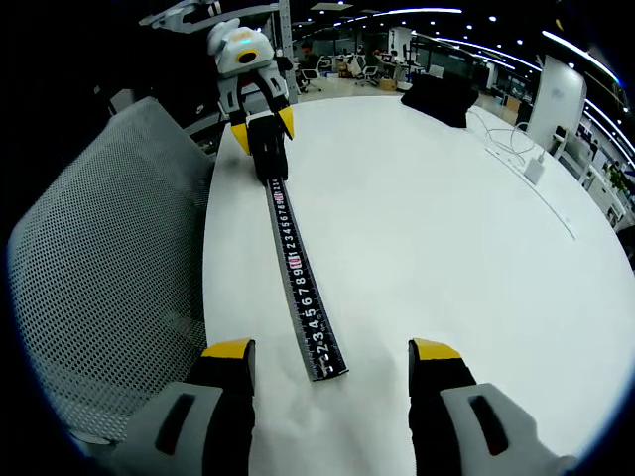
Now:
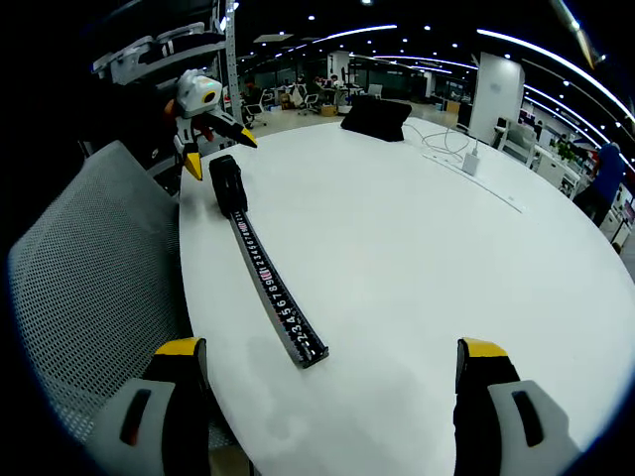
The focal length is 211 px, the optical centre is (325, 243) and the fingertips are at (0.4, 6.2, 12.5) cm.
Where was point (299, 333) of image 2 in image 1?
[320, 343]
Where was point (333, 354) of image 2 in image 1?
[354, 372]
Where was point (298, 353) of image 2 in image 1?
[314, 366]
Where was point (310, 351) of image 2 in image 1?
[328, 366]
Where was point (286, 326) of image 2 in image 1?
[306, 332]
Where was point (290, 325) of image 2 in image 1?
[311, 331]
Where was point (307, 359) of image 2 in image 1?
[322, 375]
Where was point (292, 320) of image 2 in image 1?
[315, 325]
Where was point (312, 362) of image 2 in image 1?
[326, 378]
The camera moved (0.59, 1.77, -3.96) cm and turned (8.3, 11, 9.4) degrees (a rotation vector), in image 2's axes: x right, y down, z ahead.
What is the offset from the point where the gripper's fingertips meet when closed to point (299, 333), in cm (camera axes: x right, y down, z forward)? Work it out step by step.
Match in image 1: (320, 343)
Lens distortion: small
Without the rotation = (320, 343) rotated by (-8.3, -11, -9.4) degrees = (298, 388)
Parallax in y = 388 - 333 = 55 px
Pixels from centre = 388 - 243 = 145 px
Depth = (focal length * move down - pixels from centre * move ahead) / parallax = (211 * 1.77 - 145 * (-3.96)) / 55 = (373.47 - (-574.2)) / 55 = 947.67 / 55 = 17.2 cm
Right of the camera ~ -2.3 cm
Down from the camera ~ 7.9 cm
From the fingertips = (right, down, depth) - fingertips = (-2.3, 7.9, 17.2) - (0.4, 6.2, 12.5) = (-2.7, 1.7, 4.7) cm
Would closing now pinch that exact spot? no
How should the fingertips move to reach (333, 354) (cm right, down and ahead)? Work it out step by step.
Match in image 1: (354, 372)
Lens distortion: too large to triangulate
Estimated depth ~ 16.5 cm
Right of the camera ~ 0.7 cm
Down from the camera ~ 9.6 cm
From the fingertips = (right, down, depth) - fingertips = (0.7, 9.6, 16.5) - (0.4, 6.2, 12.5) = (0.3, 3.4, 4.0) cm
Would closing now pinch that exact spot? no
